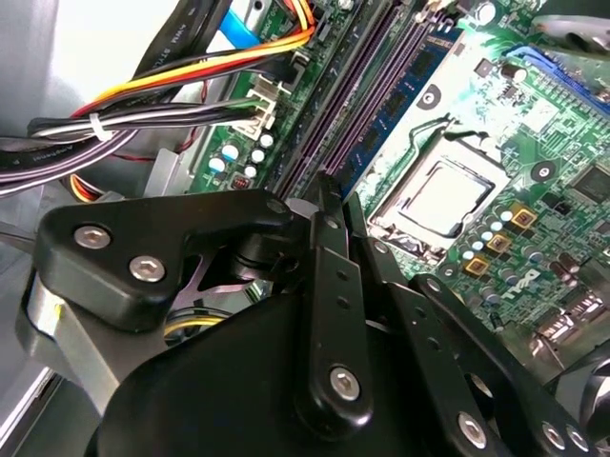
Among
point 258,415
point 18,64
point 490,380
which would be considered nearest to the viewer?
point 258,415

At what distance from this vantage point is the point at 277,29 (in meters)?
0.157

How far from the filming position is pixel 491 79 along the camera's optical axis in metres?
0.168

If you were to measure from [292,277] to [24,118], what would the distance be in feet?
0.595

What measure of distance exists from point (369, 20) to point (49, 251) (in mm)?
129

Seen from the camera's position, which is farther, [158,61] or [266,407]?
[158,61]

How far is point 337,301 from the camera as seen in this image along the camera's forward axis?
3.40 inches

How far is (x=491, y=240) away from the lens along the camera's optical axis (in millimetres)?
205

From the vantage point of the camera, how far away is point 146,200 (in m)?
0.091

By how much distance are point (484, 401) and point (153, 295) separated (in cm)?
8.7

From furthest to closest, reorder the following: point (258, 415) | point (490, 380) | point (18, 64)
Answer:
1. point (18, 64)
2. point (490, 380)
3. point (258, 415)

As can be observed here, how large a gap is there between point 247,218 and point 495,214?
152mm

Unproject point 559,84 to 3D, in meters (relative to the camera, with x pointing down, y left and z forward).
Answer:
(-0.064, -0.115, 0.169)

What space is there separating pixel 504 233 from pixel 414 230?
0.052 m

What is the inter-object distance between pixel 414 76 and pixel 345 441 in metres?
0.134

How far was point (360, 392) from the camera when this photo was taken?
6.5 cm

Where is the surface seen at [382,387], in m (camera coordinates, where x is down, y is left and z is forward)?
(0.034, -0.016, 0.078)

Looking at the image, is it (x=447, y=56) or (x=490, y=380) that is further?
(x=447, y=56)

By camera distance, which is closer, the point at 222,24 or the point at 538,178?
the point at 222,24

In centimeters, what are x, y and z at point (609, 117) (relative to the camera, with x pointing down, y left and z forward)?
(-5.1, -14.4, 17.6)

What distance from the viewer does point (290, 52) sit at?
149 mm

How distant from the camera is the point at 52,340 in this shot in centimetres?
7.8

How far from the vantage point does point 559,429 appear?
0.275 feet
